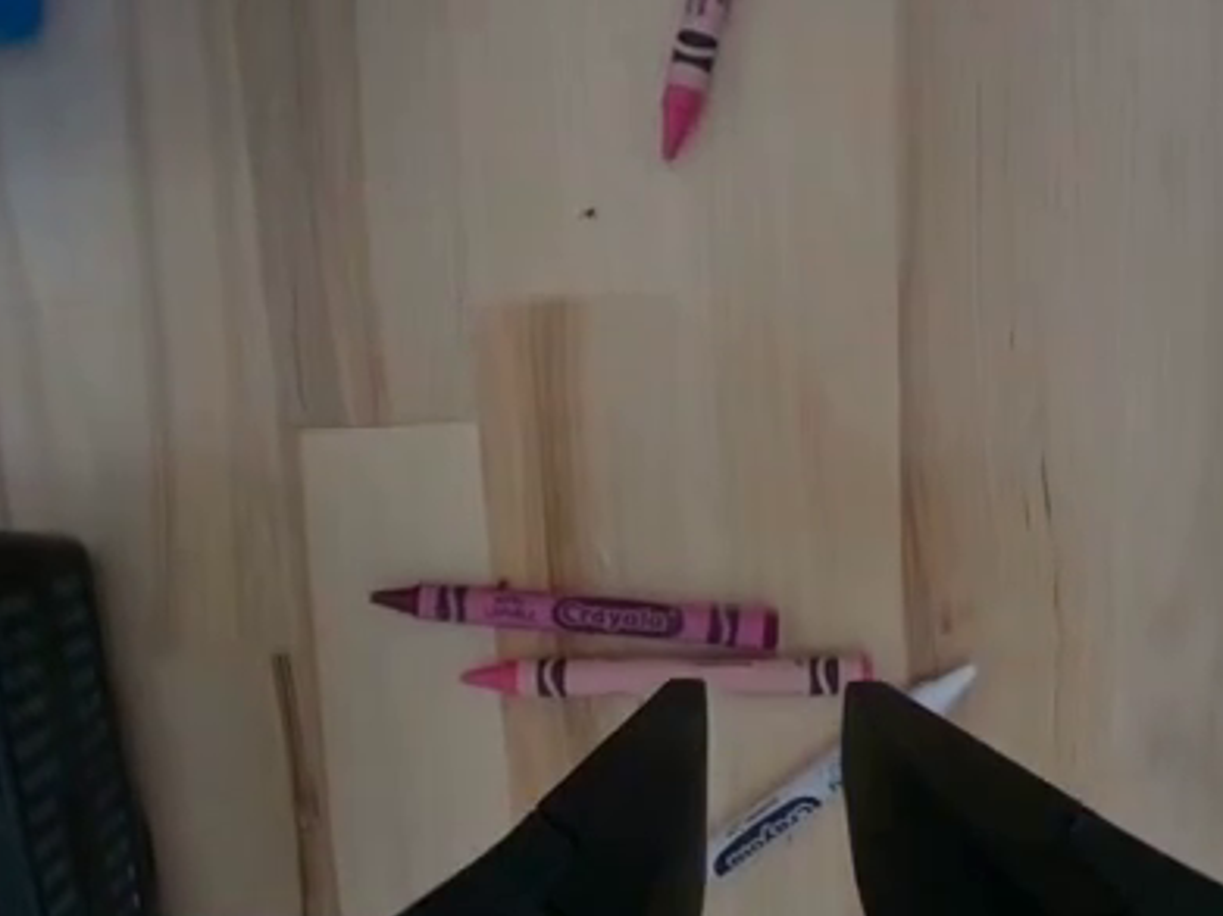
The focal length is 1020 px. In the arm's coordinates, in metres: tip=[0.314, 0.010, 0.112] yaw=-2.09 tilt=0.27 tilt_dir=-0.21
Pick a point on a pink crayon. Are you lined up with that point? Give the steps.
Pink crayon: at (545, 673)
Going straight down, the gripper lands at: (793, 592)
Offset right in the image ≈ -0.055 m
Offset up in the image ≈ -0.018 m
Image right, in the arm's axes = (cos(yaw), sin(yaw)) = (cos(-2.09), sin(-2.09)) = (-0.496, -0.868)
Image up, in the arm's axes = (-sin(yaw), cos(yaw)) = (0.868, -0.496)
Move = offset right × image right + offset up × image up = -0.055 × (-0.496, -0.868) + (-0.018) × (0.868, -0.496) = (0.012, 0.057) m
Target = tip + move = (0.314, 0.010) + (0.012, 0.057) = (0.326, 0.067) m
Distance to move = √(0.012² + 0.057²) = 0.058 m
Lined up (within 0.02 m)? 0.058 ≥ 0.02, so no
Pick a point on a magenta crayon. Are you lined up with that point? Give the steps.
Magenta crayon: at (699, 623)
Going straight down, the gripper lands at: (793, 592)
Offset right in the image ≈ -0.021 m
Offset up in the image ≈ -0.006 m
Image right, in the arm's axes = (cos(yaw), sin(yaw)) = (cos(-2.09), sin(-2.09)) = (-0.496, -0.868)
Image up, in the arm's axes = (-sin(yaw), cos(yaw)) = (0.868, -0.496)
Move = offset right × image right + offset up × image up = -0.021 × (-0.496, -0.868) + (-0.006) × (0.868, -0.496) = (0.005, 0.021) m
Target = tip + move = (0.314, 0.010) + (0.005, 0.021) = (0.319, 0.031) m
Distance to move = √(0.005² + 0.021²) = 0.022 m
Lined up (within 0.02 m)? 0.022 ≥ 0.02, so no
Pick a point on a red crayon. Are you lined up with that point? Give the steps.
Red crayon: at (705, 45)
Going straight down, the gripper lands at: (793, 592)
Offset right in the image ≈ -0.019 m
Offset up in the image ≈ 0.114 m
Image right, in the arm's axes = (cos(yaw), sin(yaw)) = (cos(-2.09), sin(-2.09)) = (-0.496, -0.868)
Image up, in the arm's axes = (-sin(yaw), cos(yaw)) = (0.868, -0.496)
Move = offset right × image right + offset up × image up = -0.019 × (-0.496, -0.868) + 0.114 × (0.868, -0.496) = (0.108, -0.040) m
Target = tip + move = (0.314, 0.010) + (0.108, -0.040) = (0.422, -0.030) m
Distance to move = √(0.108² + (-0.040)²) = 0.115 m
Lined up (within 0.02 m)? 0.115 ≥ 0.02, so no
